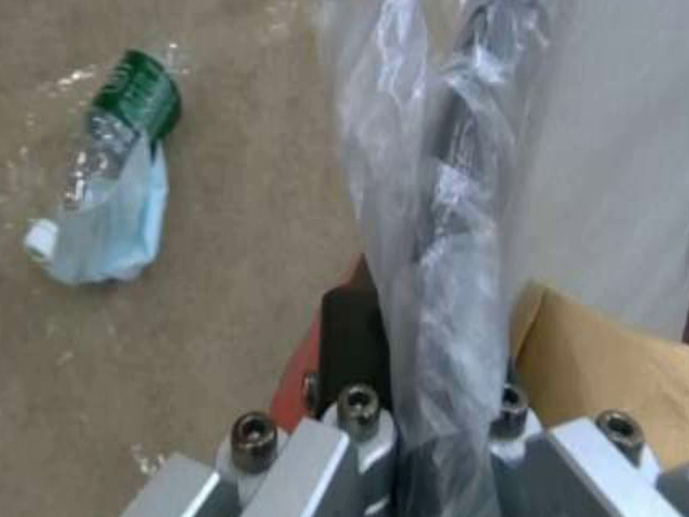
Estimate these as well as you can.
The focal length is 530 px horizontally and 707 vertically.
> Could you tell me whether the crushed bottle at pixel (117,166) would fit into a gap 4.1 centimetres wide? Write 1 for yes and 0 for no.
0
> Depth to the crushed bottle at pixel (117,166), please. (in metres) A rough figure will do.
0.40 metres
